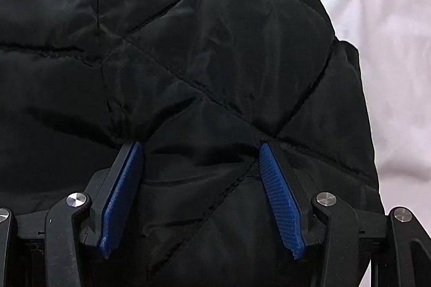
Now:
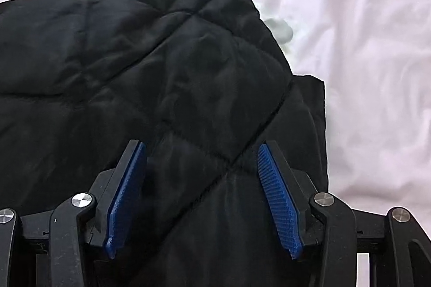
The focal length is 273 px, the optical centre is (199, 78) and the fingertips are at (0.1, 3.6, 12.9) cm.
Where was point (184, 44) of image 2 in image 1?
out of view
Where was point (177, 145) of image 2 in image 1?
[211, 112]
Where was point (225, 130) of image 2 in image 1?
[268, 94]
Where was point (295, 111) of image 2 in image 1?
[340, 73]
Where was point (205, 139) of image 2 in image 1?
[246, 106]
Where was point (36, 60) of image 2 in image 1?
[41, 6]
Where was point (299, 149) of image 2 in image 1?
[348, 116]
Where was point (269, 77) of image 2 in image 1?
[315, 33]
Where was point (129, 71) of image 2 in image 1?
[153, 23]
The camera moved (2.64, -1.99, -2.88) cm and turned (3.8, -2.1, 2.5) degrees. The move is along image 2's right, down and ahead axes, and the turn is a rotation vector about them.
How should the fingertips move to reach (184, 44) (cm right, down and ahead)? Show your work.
Same point in image 1: out of view, so can't triangulate
Depth by eye ~ 18.4 cm
Right of the camera = (x - centre x) * depth / focal length = (184 - 199) * 18.4 / 273 = -1.0 cm
Down from the camera = (y - centre y) * depth / focal length = (44 - 78) * 18.4 / 273 = -2.3 cm
Offset = (right, down, depth) - fingertips = (-1.0, -2.3, 18.4) - (0.1, 3.6, 12.9) = (-1.1, -5.9, 5.5) cm
Would closing now pinch that exact spot? no
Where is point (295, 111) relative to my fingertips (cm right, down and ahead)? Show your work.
Same point in image 1: (340, 73)
Lens distortion: too large to triangulate
Depth by eye ~ 16.7 cm
Right of the camera ~ 6.1 cm
Down from the camera ~ 2.1 cm
Offset = (right, down, depth) - fingertips = (6.1, 2.1, 16.7) - (0.1, 3.6, 12.9) = (6.0, -1.5, 3.8) cm
Would closing now pinch that exact spot? no
